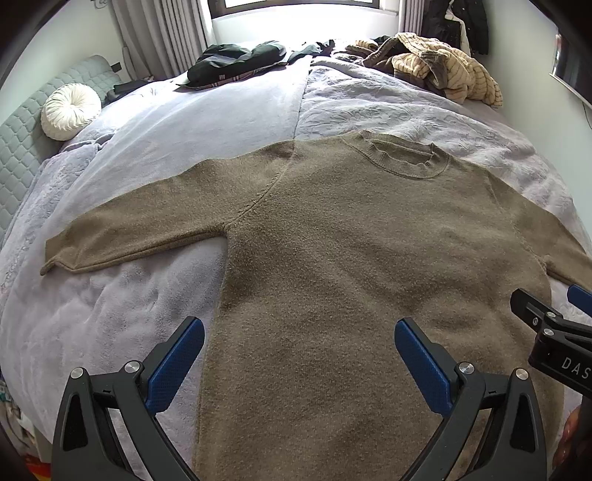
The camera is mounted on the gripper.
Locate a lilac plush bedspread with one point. x=122, y=315
